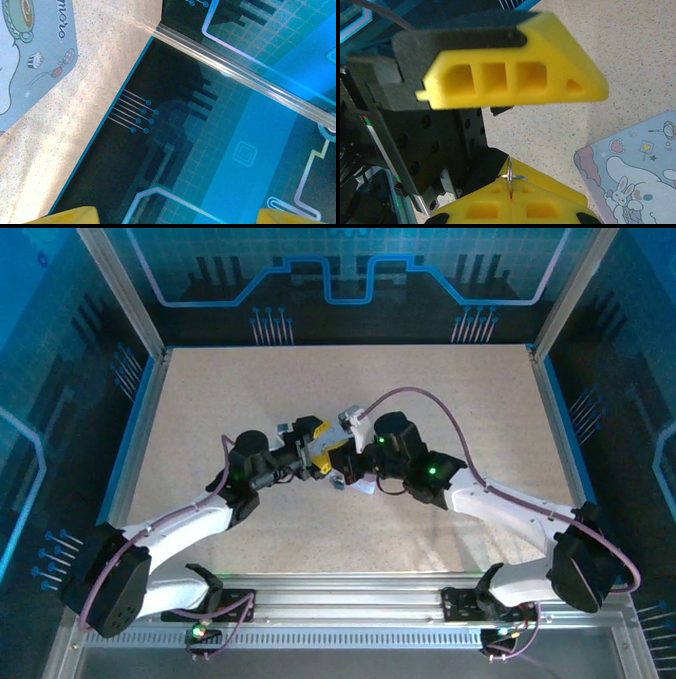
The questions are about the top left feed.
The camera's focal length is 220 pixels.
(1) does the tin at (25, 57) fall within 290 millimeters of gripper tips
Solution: yep
